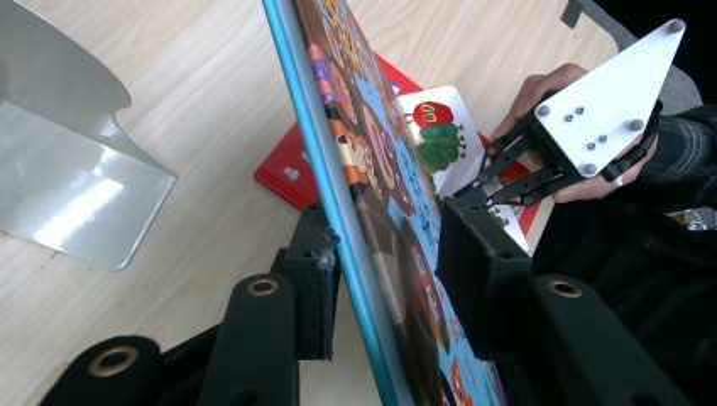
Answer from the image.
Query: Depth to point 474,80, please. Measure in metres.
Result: About 0.408 metres from the camera.
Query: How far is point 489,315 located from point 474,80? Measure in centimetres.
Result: 38.1 centimetres
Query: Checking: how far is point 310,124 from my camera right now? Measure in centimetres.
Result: The camera is 8.6 centimetres from point 310,124.
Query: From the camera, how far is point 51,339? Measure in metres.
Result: The depth is 0.252 metres.
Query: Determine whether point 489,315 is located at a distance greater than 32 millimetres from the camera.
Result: Yes
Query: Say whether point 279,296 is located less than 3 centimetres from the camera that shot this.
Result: No
